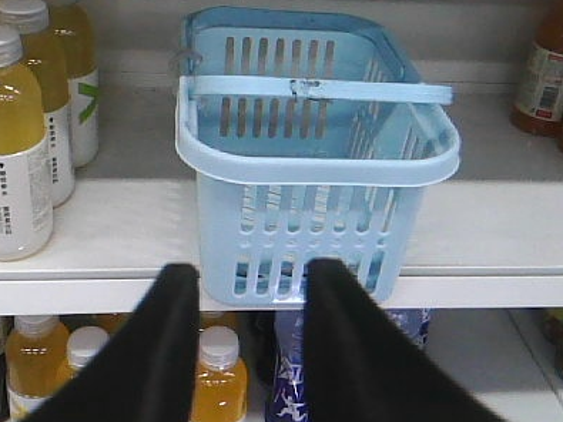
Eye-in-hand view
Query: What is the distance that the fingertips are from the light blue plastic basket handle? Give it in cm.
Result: 34.3 centimetres
